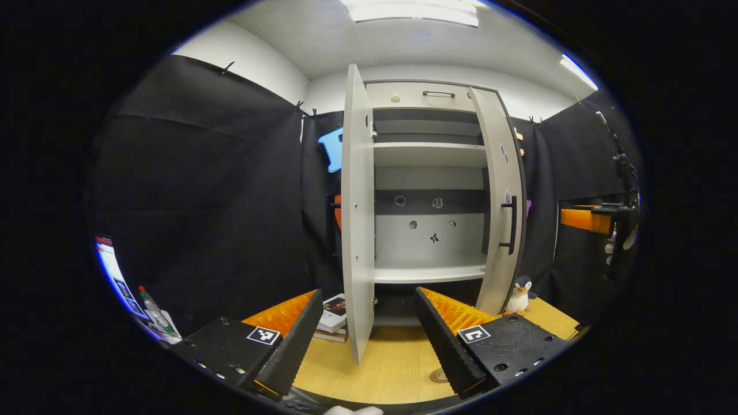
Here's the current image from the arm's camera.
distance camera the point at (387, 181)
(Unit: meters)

0.727 m

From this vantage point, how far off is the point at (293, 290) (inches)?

37.2 in

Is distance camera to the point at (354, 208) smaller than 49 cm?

Yes

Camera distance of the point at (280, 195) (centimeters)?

90.4 cm

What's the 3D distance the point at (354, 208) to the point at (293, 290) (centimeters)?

96.7 cm

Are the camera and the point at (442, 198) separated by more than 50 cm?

Yes

